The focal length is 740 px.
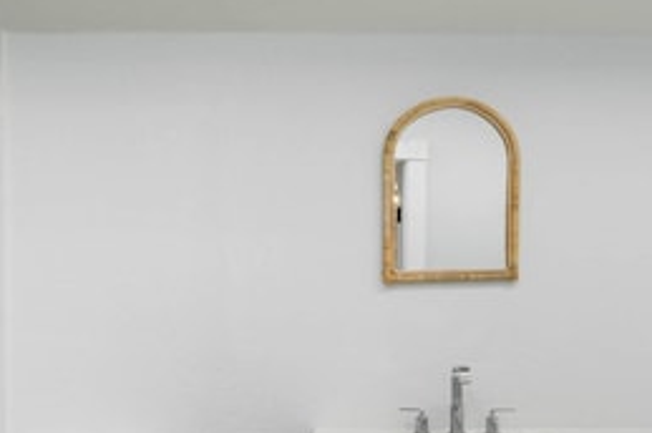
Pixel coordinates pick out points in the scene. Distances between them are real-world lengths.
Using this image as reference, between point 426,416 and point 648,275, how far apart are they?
73 cm

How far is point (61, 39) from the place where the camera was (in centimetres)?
212

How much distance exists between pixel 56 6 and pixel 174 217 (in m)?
0.61

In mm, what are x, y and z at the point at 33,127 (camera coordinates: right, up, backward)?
(-799, 235, -2091)

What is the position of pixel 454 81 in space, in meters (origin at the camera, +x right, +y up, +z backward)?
(0.35, 0.36, -2.10)

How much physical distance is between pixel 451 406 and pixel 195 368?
706mm

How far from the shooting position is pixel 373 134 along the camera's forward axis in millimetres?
2082

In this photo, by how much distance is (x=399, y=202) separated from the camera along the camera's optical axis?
205cm

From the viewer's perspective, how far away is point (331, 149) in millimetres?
2079

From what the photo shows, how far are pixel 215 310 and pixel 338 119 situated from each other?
24.6 inches

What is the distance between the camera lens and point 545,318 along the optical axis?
2.03 metres

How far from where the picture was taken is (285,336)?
2.02 meters

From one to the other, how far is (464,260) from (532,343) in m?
0.30

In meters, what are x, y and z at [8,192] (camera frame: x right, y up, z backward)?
(-0.87, 0.06, -2.07)

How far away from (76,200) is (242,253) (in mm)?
478

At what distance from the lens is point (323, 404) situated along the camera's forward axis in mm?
1999

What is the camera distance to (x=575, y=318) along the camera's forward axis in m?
2.03

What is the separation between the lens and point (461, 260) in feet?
6.68
